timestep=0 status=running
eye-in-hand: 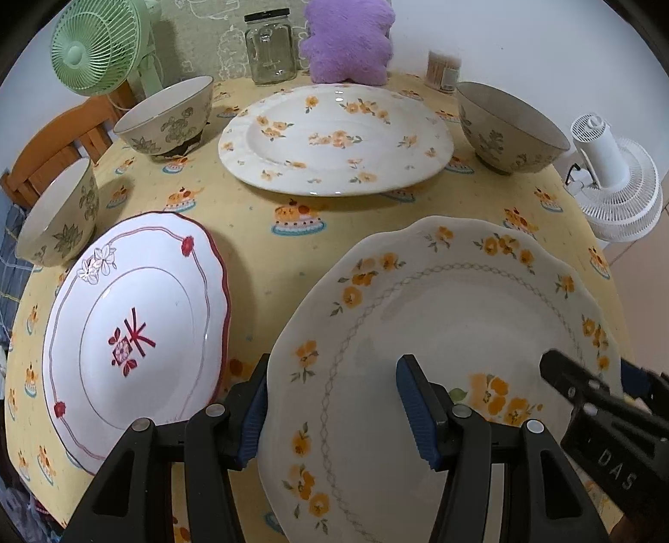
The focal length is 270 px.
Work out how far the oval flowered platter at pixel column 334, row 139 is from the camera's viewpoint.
23.5 centimeters
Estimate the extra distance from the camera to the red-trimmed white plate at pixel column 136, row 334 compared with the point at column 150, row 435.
8.1 centimeters
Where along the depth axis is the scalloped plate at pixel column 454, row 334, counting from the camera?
12.8 centimeters
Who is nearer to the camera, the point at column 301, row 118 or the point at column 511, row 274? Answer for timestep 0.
The point at column 511, row 274
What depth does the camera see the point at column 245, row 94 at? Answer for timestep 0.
33.1 centimeters
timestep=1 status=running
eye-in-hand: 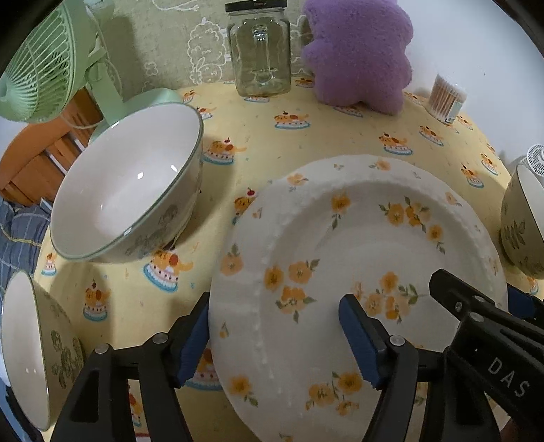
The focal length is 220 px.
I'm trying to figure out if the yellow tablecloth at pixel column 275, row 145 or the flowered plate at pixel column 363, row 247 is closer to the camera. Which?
The flowered plate
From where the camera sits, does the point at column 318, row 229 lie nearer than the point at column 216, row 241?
Yes
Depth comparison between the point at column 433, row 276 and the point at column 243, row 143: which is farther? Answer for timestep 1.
The point at column 243, row 143
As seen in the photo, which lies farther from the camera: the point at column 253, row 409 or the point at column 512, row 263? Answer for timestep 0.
The point at column 512, row 263
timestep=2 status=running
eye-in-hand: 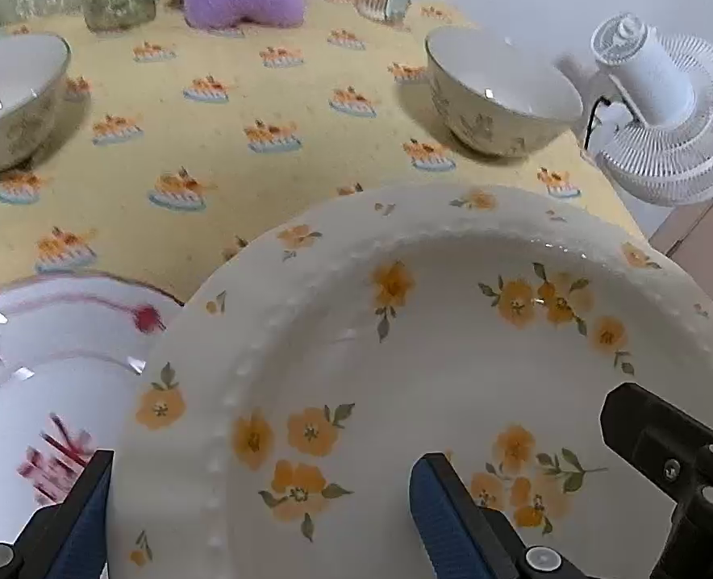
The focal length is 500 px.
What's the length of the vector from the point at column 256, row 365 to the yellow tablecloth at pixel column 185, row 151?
24.8 centimeters
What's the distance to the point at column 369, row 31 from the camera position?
47.0 centimeters
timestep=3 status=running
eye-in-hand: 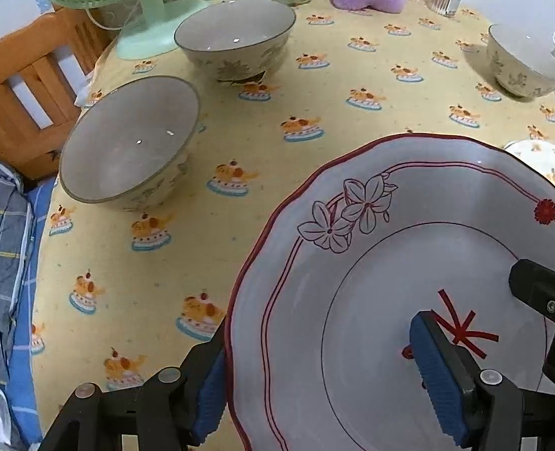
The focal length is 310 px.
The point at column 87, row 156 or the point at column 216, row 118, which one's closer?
The point at column 87, row 156
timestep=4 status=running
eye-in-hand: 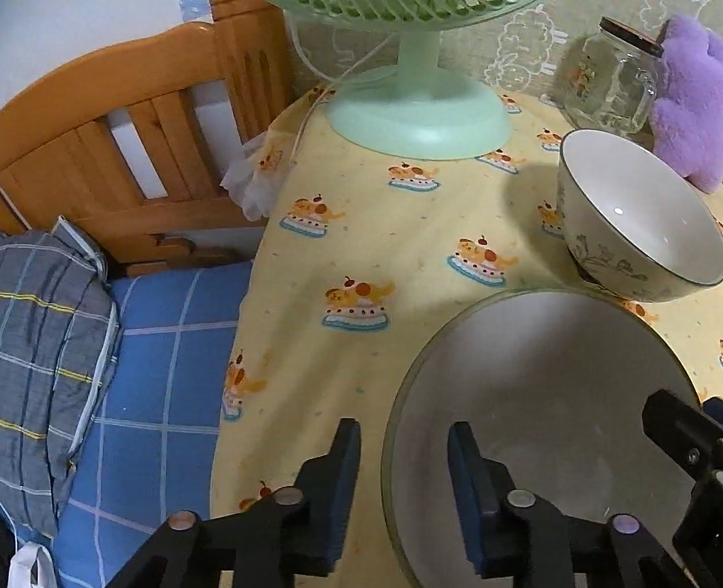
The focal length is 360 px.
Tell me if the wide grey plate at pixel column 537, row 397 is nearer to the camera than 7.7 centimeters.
No
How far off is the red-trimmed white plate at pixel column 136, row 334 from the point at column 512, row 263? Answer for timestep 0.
24.3 centimeters
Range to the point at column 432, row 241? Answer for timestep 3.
12.0 centimeters
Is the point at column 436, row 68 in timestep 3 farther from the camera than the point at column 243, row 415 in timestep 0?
Yes
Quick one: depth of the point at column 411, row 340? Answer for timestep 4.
17.9 centimeters
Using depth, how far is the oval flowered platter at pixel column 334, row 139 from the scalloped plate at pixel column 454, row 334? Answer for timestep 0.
20.4 centimeters
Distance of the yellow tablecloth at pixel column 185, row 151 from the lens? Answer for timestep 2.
31.6 centimeters
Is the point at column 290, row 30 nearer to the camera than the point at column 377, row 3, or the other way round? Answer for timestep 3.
The point at column 290, row 30
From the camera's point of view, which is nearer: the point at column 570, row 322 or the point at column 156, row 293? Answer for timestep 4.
The point at column 570, row 322
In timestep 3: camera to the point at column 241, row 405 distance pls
8.6 centimeters
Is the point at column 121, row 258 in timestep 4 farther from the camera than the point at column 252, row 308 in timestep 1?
Yes
